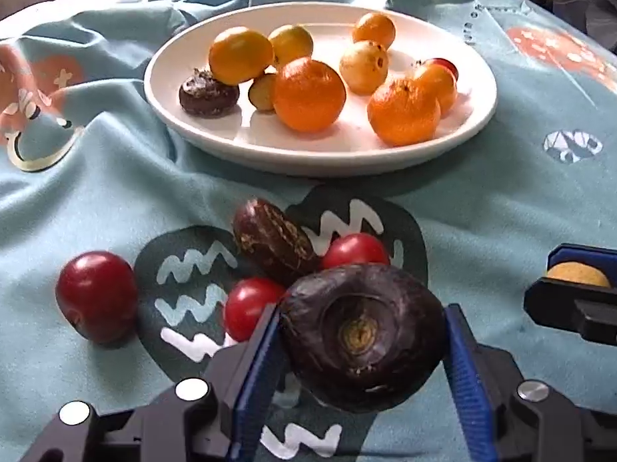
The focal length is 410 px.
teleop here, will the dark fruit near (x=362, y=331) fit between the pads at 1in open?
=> no
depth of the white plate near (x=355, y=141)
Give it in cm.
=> 25.4cm
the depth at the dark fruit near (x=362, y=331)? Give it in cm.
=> 10.7cm
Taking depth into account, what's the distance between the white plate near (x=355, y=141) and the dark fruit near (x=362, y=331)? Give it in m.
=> 0.165m
